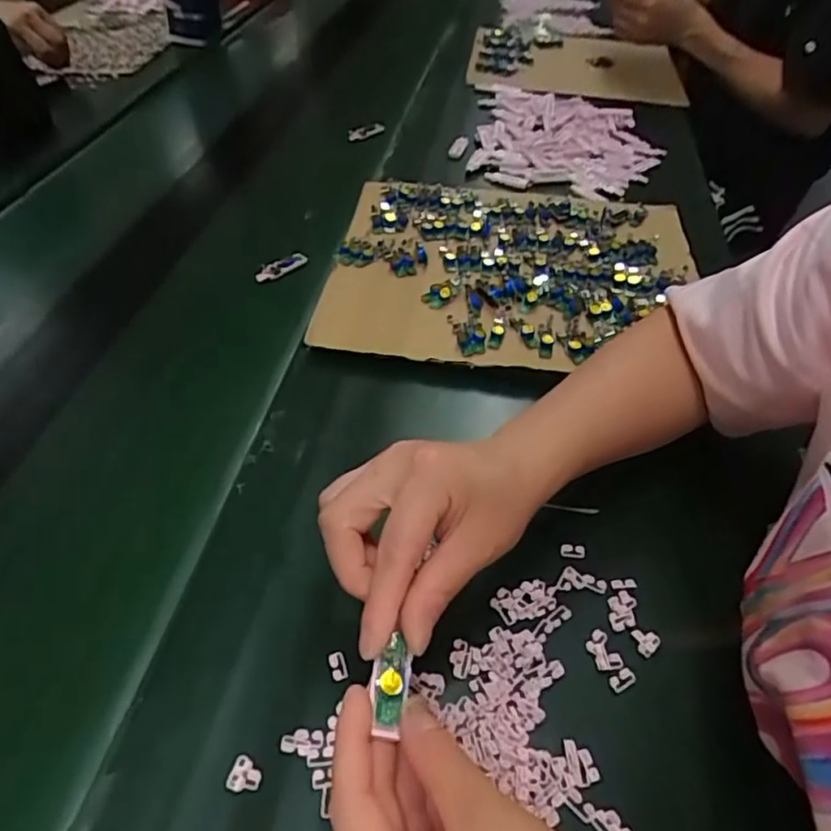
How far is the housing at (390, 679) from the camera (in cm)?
26.3
